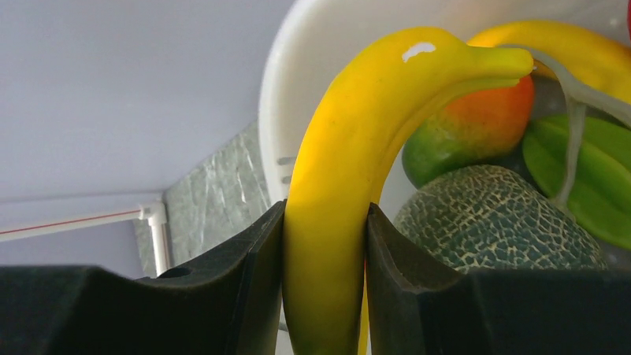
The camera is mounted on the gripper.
Operator: Keeping the banana where it is, which way must the melon be moved to reach it, right or left?
[a] left [b] right
Robot: [a]
Operator: which way does the white tub at [315, 48] need to move to get to the melon? left or right?
[a] right [b] left
Robot: [a]
Operator: With respect to the white tub at [315, 48], where is the banana in depth from the camera: farther or closer?
[a] closer [b] farther
Robot: [a]
Operator: In the image, should the melon move up or down to reach the banana?
[a] down [b] up
Robot: [b]
Operator: do the fingertips overshoot the melon when the gripper goes 2 centimetres forward?
[a] Yes [b] No
Robot: [a]
